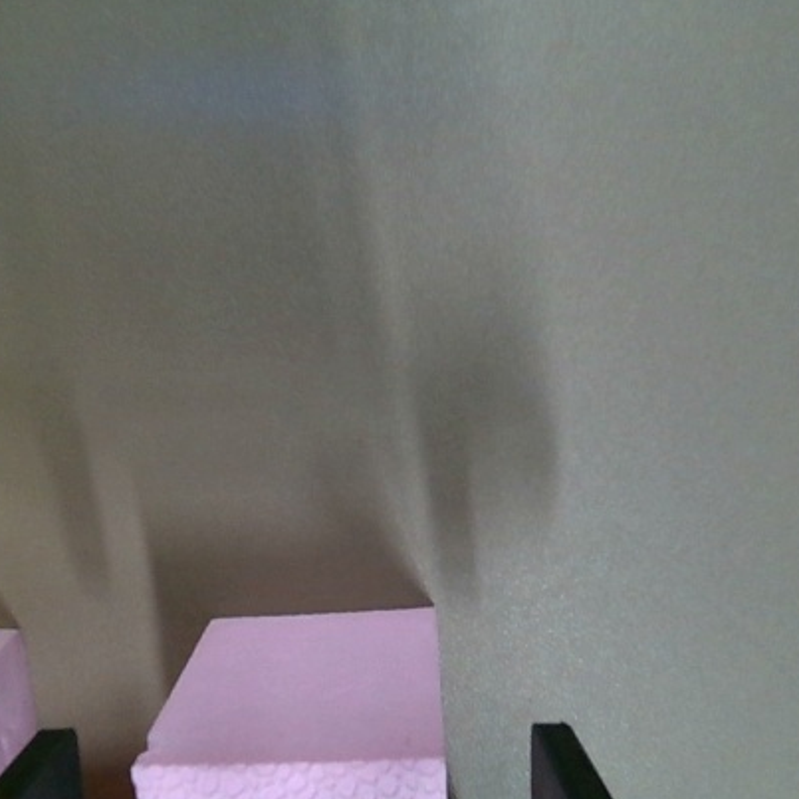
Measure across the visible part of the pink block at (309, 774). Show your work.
Physical size ≈ 5.7 cm
Edges: (136, 784), (444, 767)
Apparent size = √((444 - 136)² + (784 - 767)²) = 308 px
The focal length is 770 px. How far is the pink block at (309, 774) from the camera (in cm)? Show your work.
Depth = focal length · physical size / apparent size = 770 · 5.7 / 308 = 14.2 cm
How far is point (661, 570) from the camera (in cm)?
19.6
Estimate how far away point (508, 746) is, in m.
0.209
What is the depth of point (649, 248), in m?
0.180
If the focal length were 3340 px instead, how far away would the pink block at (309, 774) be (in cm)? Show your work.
Depth = focal length · physical size / apparent size = 3340 · 5.7 / 308 = 61.8 cm
